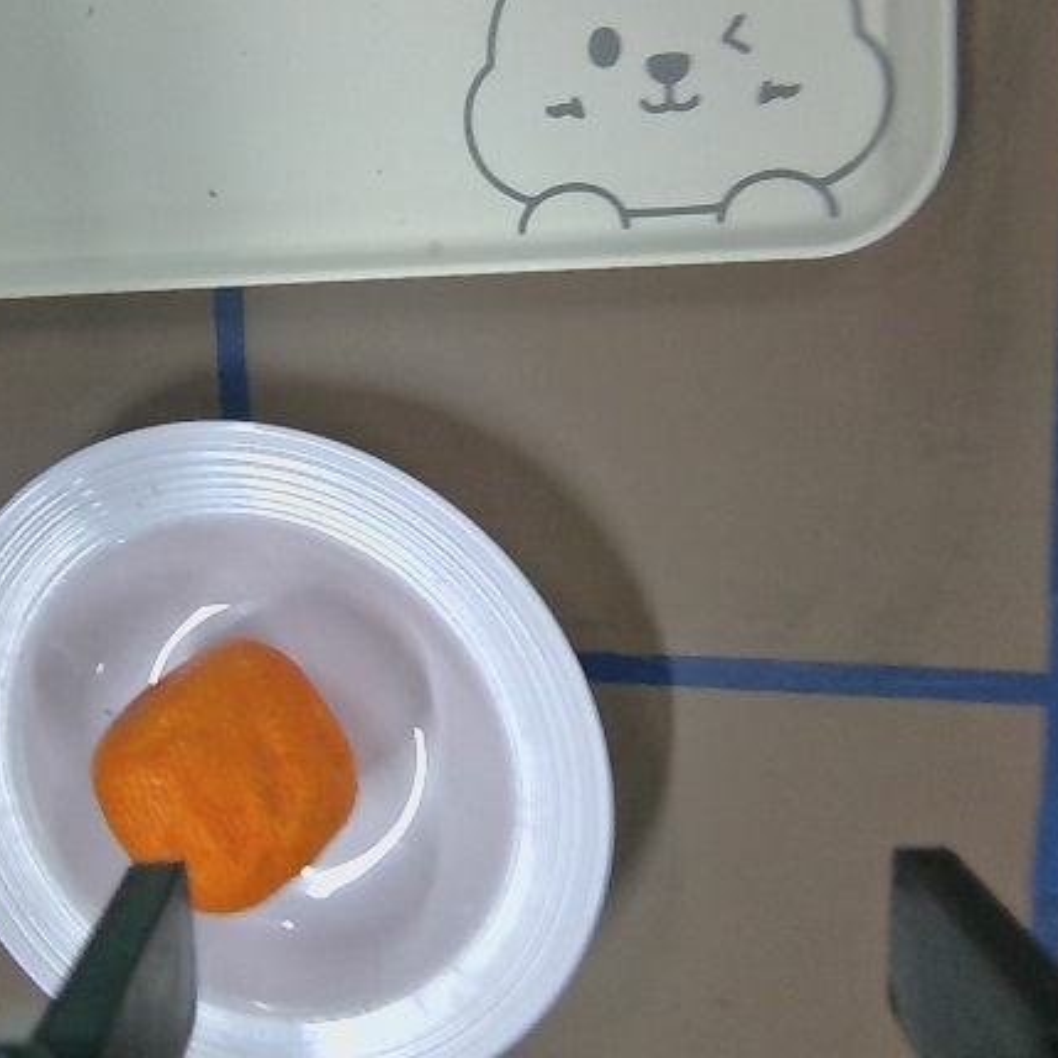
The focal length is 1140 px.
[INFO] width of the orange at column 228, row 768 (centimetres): 7.0
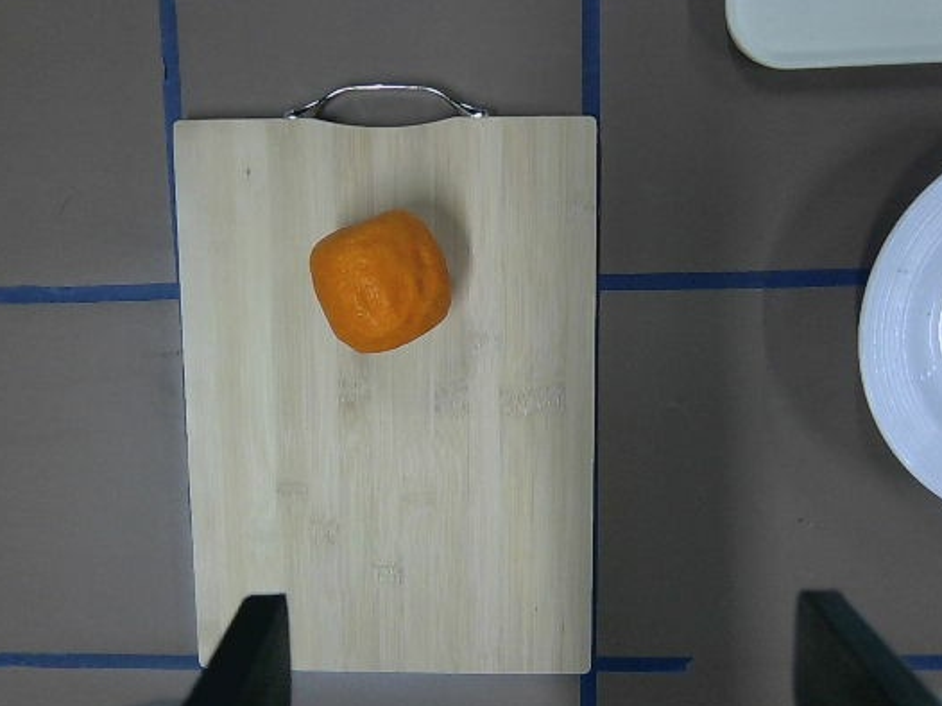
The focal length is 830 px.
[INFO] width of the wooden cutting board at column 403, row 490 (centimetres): 23.9
